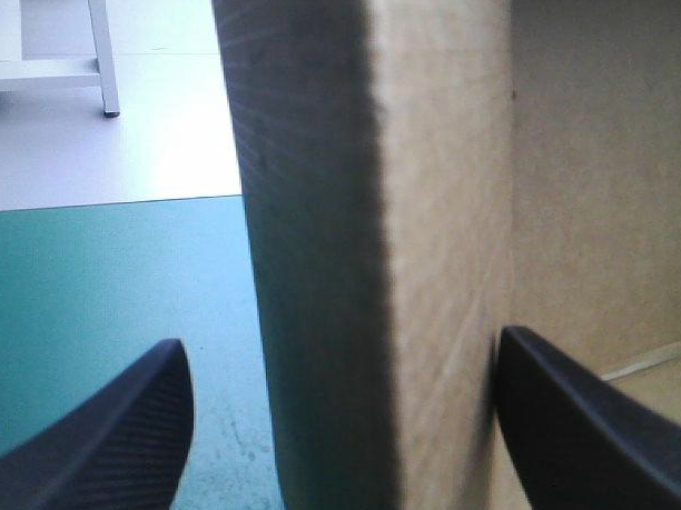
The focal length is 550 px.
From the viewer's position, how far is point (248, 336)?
49.7 centimetres

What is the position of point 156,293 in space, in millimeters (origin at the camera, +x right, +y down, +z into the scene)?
(-169, 36, 509)

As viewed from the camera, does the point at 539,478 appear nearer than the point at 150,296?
Yes

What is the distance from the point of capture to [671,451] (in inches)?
2.86

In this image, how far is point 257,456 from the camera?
1.407 feet

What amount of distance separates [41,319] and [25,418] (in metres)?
0.09

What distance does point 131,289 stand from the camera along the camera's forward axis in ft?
1.66

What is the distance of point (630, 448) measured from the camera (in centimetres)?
7.4

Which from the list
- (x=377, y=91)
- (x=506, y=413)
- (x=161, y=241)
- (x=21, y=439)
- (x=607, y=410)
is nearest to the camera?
(x=377, y=91)

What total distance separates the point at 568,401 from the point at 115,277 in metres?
0.49

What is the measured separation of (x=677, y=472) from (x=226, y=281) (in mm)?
488

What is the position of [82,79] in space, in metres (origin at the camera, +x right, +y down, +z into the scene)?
(-0.784, -0.537, 1.662)

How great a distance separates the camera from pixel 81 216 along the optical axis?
1.809 ft

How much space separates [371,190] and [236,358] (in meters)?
0.44

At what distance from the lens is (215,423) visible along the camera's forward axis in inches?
17.28

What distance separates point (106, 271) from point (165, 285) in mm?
55

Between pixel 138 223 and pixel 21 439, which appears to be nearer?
pixel 21 439

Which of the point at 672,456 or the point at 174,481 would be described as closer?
the point at 672,456

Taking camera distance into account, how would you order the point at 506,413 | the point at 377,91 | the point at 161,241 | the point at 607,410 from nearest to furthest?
the point at 377,91
the point at 607,410
the point at 506,413
the point at 161,241

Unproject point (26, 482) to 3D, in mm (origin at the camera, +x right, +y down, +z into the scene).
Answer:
(-38, 28, 69)

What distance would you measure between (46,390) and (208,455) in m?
0.14

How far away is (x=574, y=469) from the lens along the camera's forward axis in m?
0.09

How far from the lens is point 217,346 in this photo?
48.5cm
